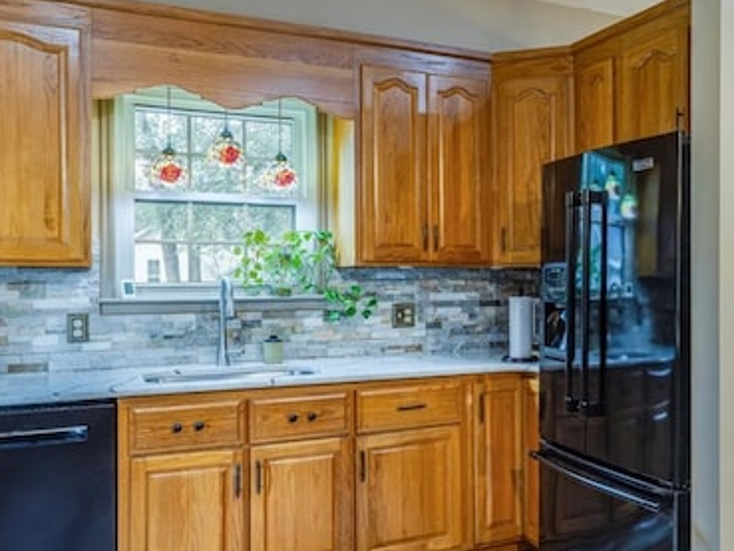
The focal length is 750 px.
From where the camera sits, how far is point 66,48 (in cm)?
297

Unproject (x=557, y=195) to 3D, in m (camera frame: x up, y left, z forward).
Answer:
(0.32, -0.76, 2.94)

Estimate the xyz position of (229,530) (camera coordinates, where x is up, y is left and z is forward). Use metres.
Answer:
(-0.95, 0.51, 2.91)

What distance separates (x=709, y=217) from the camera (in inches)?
86.3

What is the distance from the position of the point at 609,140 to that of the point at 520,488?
63.7 inches

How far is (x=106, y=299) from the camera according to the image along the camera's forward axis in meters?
3.34

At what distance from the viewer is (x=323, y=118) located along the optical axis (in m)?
3.78

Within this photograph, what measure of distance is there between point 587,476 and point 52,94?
96.4 inches

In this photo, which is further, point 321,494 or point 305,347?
point 305,347

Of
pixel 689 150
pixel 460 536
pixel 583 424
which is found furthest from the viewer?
pixel 460 536

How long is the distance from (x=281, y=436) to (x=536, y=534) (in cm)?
125

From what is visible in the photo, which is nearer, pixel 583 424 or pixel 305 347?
pixel 583 424

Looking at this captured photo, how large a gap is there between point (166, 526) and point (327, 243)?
4.71 feet

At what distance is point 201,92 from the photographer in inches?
125

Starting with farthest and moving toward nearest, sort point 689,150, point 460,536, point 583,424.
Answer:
point 460,536, point 583,424, point 689,150

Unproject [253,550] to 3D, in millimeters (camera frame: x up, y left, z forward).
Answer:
(-1041, 422, 2944)

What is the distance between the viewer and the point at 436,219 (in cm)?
353

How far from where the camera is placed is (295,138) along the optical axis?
3759 mm

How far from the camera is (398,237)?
3.47 m

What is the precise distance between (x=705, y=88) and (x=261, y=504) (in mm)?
2163

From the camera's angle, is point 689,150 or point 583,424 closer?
point 689,150

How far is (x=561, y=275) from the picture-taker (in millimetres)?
2906

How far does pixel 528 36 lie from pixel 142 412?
2.73m
